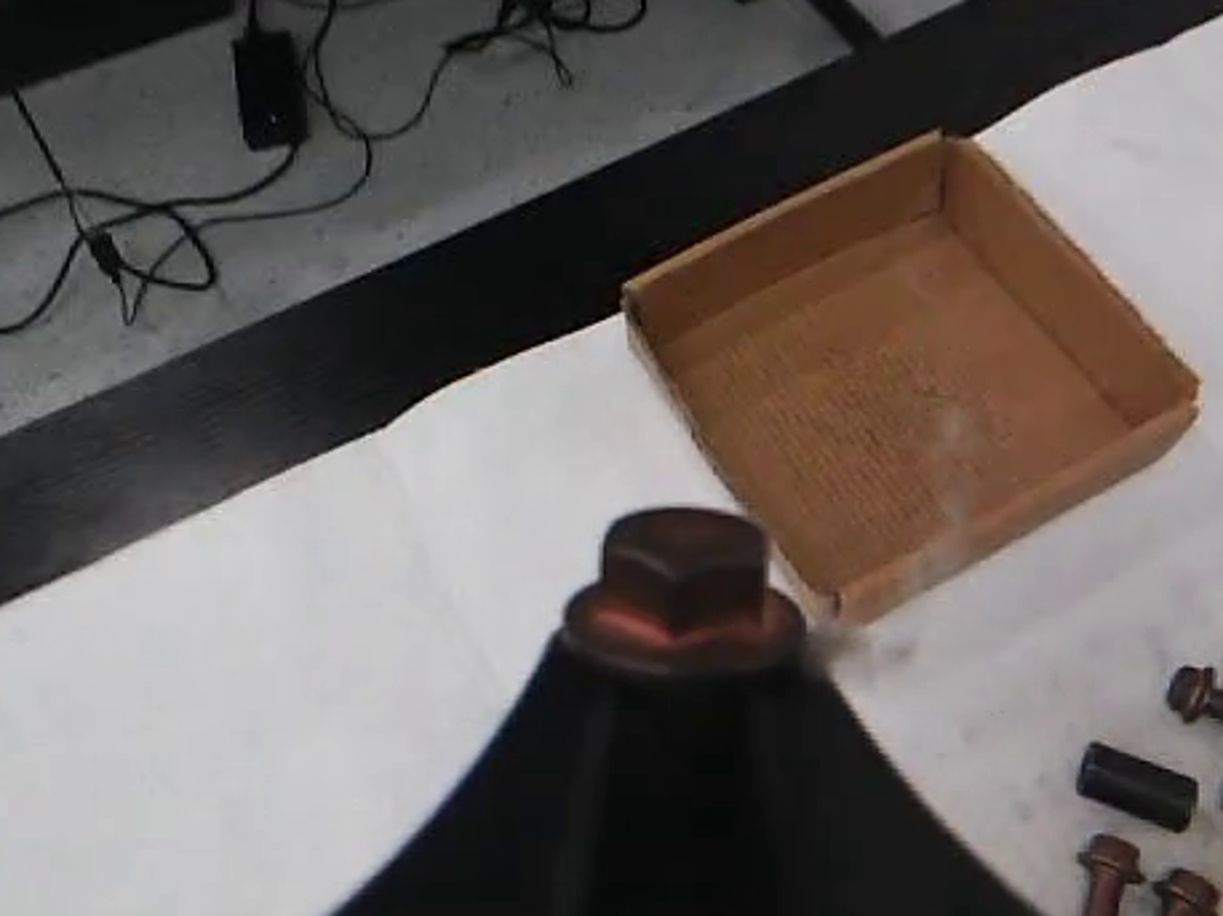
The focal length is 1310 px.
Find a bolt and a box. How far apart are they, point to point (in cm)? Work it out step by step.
Bolt: pixel (682, 580), depth ≈ 10.3 cm
Box: pixel (1048, 292), depth ≈ 52.0 cm
Difference in the image plane ≈ 15.9 cm
Depth difference = 52.0 - 10.3 = 41.7 cm
Straight-line distance = √(difference in the image plane² + depth difference²) = √(15.9² + 41.7²) = 44.6 cm
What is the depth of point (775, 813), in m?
0.088
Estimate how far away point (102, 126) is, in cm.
157.9
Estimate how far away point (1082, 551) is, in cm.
48.0
